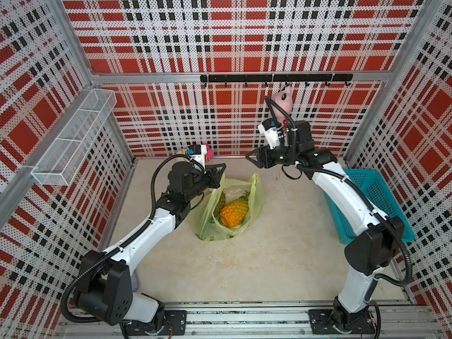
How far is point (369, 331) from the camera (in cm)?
72.6
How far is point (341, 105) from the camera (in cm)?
103.9
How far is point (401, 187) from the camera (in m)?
0.899
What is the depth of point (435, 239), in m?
0.751
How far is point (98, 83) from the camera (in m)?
0.928
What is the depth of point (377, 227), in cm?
48.0
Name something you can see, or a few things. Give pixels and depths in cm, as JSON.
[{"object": "black hook rail", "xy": [286, 78], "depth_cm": 90.3}, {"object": "white wire mesh shelf", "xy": [60, 164], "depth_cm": 69.8}, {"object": "aluminium mounting rail", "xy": [213, 329], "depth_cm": 74.8}]
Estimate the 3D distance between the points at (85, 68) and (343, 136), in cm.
119.0
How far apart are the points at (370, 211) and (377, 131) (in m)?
0.725
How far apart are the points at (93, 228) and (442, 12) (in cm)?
144.9
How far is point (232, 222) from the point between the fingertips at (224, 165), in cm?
25.1
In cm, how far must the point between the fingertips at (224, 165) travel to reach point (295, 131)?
26.9
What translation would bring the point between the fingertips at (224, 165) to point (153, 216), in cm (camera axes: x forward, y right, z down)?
-22.9, -17.0, 14.2
